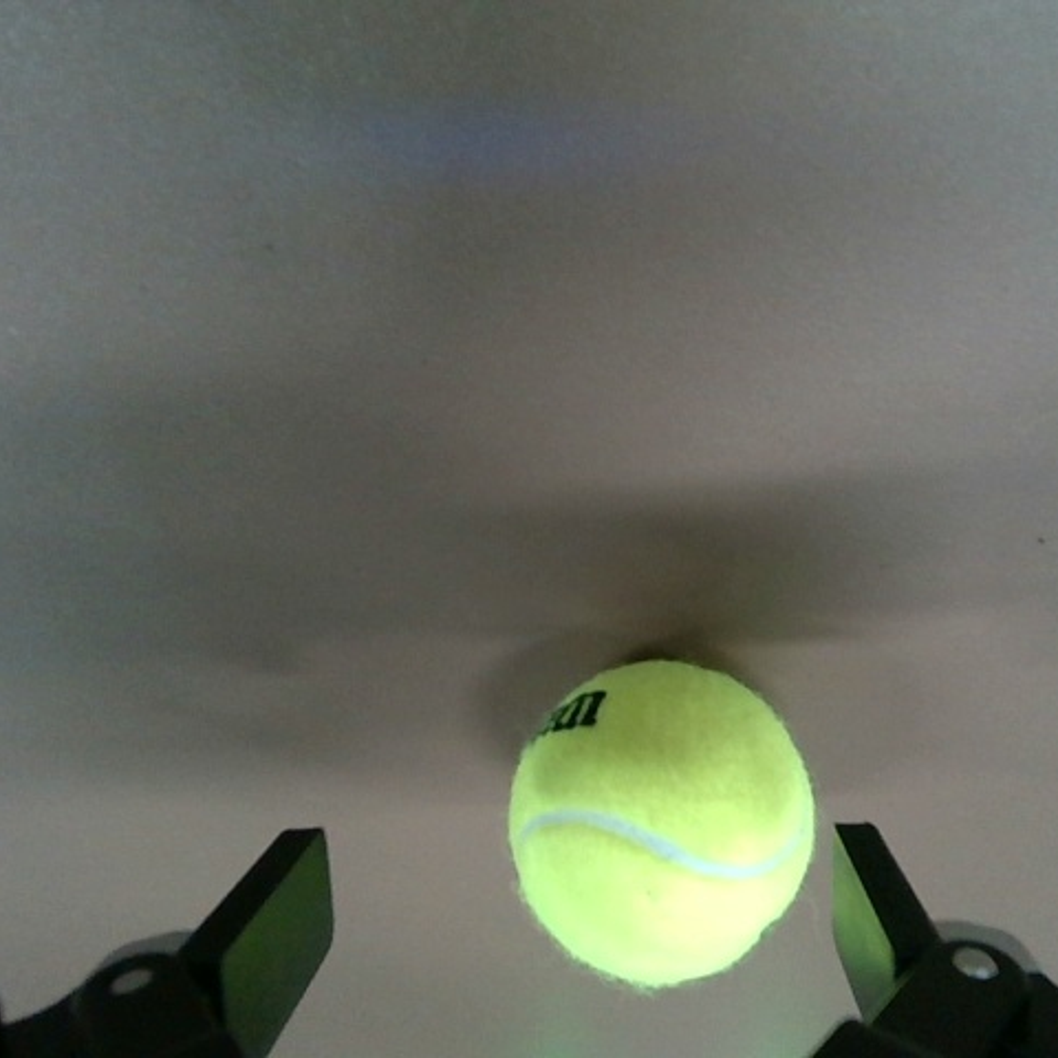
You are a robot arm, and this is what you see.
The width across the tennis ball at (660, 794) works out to 6.7 centimeters.
